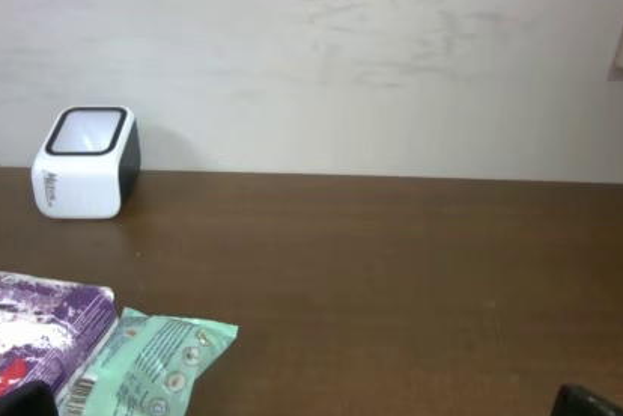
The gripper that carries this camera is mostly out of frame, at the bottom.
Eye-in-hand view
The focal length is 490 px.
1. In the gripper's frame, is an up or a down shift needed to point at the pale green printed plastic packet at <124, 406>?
down
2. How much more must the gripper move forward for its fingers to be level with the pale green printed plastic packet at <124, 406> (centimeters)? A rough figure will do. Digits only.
12
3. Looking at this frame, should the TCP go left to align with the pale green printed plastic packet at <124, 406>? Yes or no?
yes
